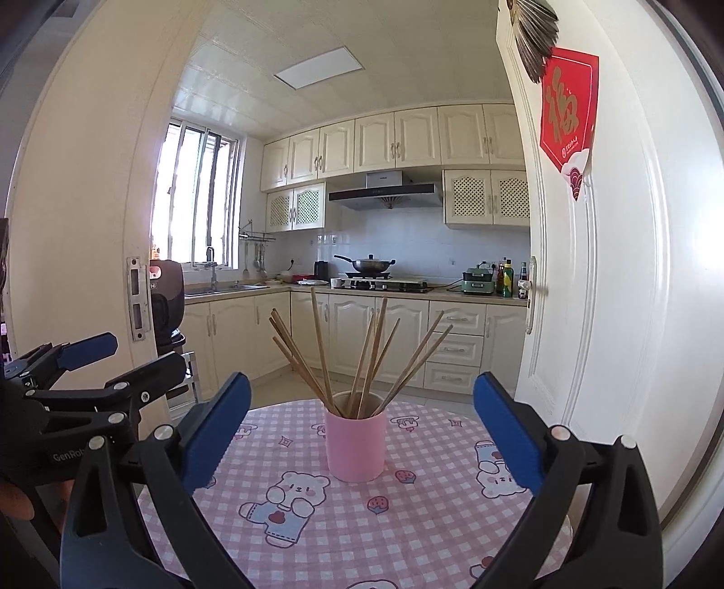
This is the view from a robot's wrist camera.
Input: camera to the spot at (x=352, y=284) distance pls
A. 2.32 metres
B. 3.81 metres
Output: A. 2.32 metres
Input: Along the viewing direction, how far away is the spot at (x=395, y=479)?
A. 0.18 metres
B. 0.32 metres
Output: B. 0.32 metres
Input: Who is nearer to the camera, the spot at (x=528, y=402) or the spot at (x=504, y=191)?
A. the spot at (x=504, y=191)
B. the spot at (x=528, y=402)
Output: B. the spot at (x=528, y=402)
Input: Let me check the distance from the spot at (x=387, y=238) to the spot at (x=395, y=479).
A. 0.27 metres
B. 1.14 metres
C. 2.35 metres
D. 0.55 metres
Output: C. 2.35 metres
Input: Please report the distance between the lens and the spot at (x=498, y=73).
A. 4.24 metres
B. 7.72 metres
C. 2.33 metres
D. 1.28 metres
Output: D. 1.28 metres
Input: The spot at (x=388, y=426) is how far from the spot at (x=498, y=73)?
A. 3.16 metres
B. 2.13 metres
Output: B. 2.13 metres
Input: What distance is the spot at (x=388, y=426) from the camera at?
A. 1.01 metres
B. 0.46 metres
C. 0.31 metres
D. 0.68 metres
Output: B. 0.46 metres
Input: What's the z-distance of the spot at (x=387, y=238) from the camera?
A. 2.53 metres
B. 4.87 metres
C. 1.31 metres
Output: A. 2.53 metres
